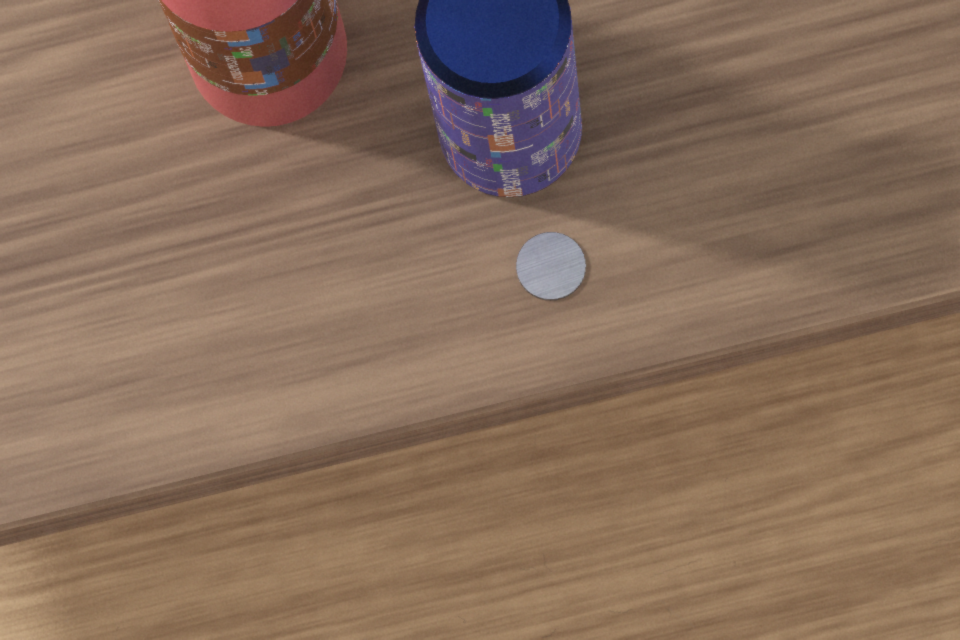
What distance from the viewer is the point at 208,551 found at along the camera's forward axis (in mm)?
2043

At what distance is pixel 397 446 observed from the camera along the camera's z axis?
54.34 inches

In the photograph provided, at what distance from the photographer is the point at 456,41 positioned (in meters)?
1.252

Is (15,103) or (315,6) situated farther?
(15,103)

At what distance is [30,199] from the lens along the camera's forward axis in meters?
1.387

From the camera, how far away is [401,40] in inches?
54.86

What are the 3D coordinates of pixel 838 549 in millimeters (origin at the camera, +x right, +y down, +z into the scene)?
(195, 125, 2024)

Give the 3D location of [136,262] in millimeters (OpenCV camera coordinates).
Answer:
(-127, -21, 1379)

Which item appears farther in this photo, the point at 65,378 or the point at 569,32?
the point at 65,378

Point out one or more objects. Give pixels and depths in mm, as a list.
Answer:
- coin (550, 266): 1368 mm

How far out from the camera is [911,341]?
204.9 centimetres

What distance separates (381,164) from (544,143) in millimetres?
87

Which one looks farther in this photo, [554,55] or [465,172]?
[465,172]

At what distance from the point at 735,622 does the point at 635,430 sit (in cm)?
11.9

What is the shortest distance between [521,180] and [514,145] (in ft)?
0.150

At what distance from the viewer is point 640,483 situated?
2.038 m

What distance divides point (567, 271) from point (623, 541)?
68.0 centimetres

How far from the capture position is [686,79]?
1.384m
